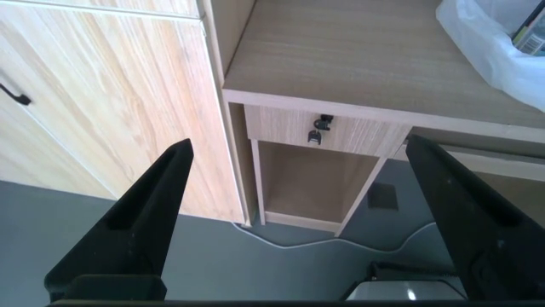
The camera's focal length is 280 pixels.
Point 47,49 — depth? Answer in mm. About 440 mm.
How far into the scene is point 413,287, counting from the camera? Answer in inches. Point 413,287 sits about 36.7 in away.
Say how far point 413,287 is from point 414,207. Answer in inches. Somewhere around 12.0 in.
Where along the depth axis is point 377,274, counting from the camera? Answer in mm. Its depth is about 966 mm.
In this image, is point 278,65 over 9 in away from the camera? yep
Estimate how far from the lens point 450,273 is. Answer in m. Around 0.962 m.
